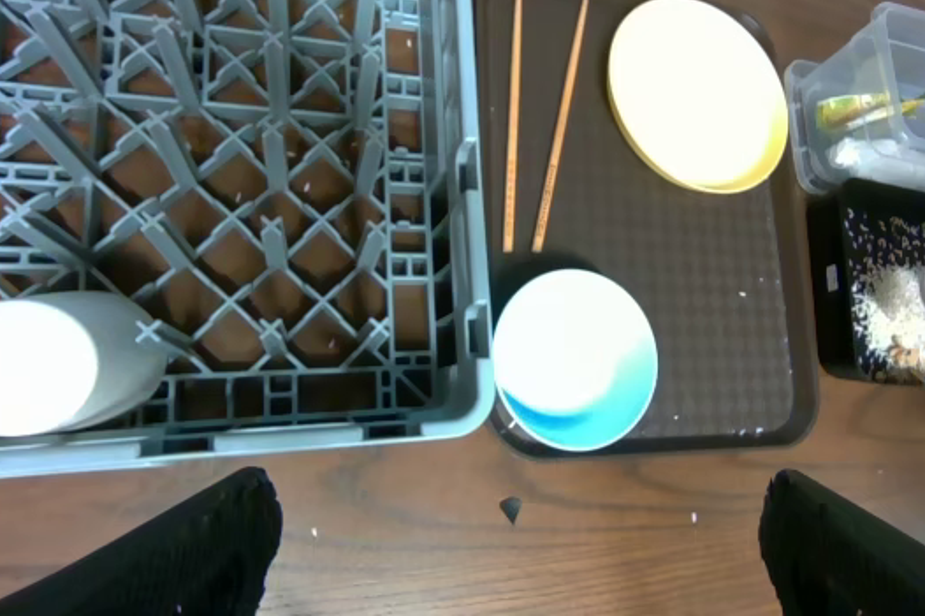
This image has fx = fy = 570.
By how much, and which way, is the white cup @ x=53, y=370 off to the side of the gripper? Give it in cm. Roughly is fine. Format: JSON Use signs: + is right.

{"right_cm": -19}

Checking: how far is the white cup @ x=53, y=370 from my camera right now? Give it in cm. Roughly is fine. Format: JSON

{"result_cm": 24}

